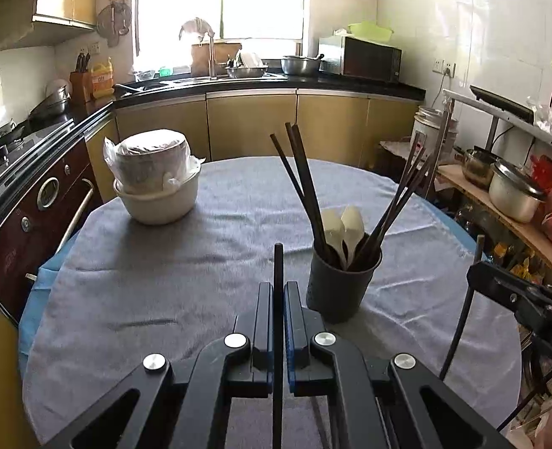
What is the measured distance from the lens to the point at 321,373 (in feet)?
0.229

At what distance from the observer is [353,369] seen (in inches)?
2.59

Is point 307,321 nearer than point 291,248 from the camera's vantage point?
Yes

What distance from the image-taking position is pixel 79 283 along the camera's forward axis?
0.336m

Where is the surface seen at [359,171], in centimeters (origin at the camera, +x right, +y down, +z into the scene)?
(23.3, -14.7, 68.8)

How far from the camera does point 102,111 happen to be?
0.767 meters

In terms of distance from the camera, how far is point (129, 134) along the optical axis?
98.7cm

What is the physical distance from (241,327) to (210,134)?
1.161 m

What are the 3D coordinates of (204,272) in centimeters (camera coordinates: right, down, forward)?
(-11.1, 7.3, 38.4)

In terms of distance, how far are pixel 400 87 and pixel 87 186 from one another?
5.501 feet

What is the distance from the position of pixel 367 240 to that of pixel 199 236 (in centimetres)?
29.2

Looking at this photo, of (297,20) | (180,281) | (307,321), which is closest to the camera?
(307,321)

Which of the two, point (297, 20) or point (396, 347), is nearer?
point (396, 347)

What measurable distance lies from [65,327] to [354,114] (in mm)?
1441

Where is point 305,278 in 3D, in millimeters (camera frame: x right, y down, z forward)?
(44, 81, 381)

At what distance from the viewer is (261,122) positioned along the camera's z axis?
1159mm

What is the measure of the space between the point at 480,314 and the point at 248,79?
1.215 meters

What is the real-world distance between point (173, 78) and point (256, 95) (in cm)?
68.9

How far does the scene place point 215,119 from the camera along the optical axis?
108.8cm

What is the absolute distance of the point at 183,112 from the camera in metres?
1.021

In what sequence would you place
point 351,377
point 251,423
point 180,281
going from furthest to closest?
point 180,281 → point 251,423 → point 351,377

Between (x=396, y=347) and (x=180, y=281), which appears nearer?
(x=396, y=347)

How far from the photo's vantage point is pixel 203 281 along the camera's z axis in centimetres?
37.0
